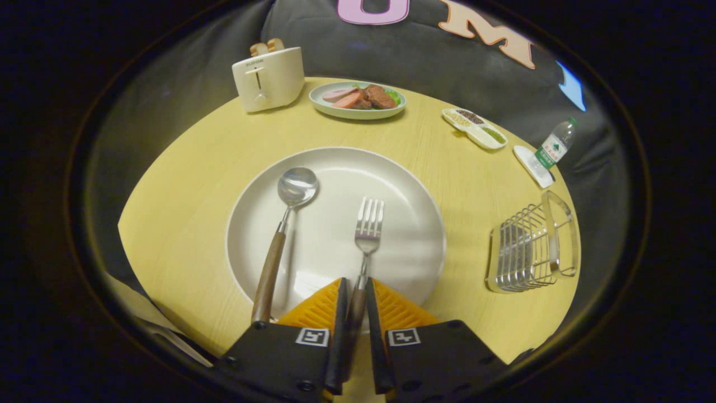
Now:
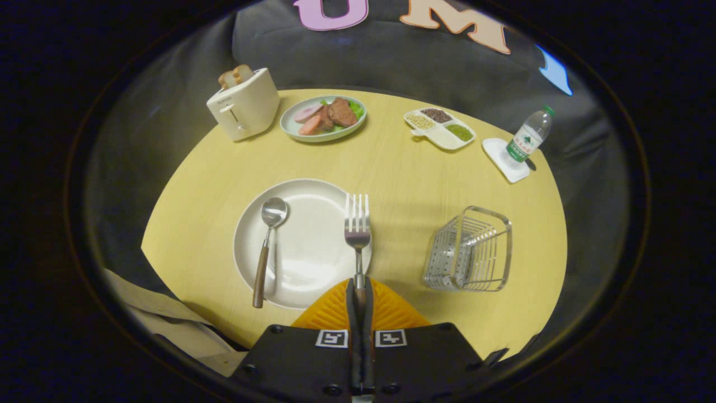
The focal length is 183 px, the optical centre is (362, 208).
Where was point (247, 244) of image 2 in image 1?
[248, 229]
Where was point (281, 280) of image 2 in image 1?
[297, 287]
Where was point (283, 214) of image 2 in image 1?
[310, 189]
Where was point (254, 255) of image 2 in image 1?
[259, 247]
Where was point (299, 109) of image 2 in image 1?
[329, 90]
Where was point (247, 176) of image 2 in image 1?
[260, 147]
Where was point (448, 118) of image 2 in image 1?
[481, 122]
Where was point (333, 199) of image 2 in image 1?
[381, 176]
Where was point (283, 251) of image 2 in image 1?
[302, 242]
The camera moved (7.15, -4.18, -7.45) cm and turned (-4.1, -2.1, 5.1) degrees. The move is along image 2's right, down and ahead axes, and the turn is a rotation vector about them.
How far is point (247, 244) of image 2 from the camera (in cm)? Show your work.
In image 1: (248, 229)
Lens distortion: too large to triangulate
Estimated depth ≈ 24.5 cm
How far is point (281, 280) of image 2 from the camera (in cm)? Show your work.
In image 1: (297, 287)
Lens distortion: too large to triangulate
Estimated depth ≈ 23.3 cm
